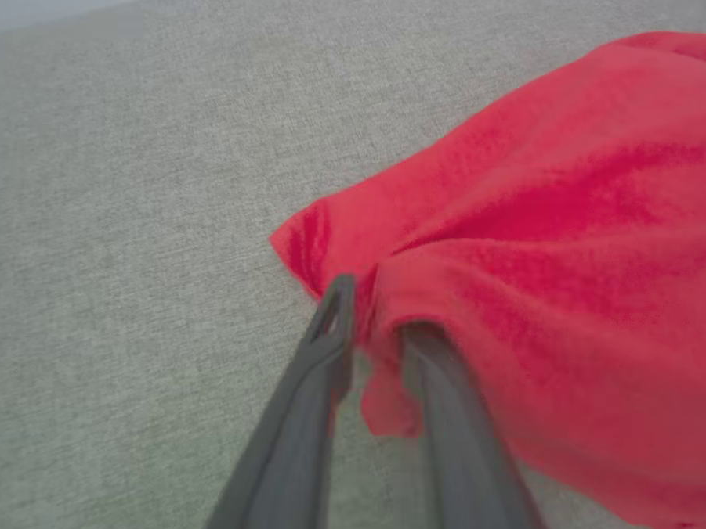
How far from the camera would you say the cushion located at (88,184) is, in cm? 17.7 centimetres
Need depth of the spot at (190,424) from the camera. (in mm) 132 millimetres
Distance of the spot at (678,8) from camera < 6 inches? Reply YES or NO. NO
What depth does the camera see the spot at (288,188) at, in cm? 16.9 centimetres
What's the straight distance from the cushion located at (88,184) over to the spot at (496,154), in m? 0.174 metres
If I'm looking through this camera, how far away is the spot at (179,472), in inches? 5.0 inches
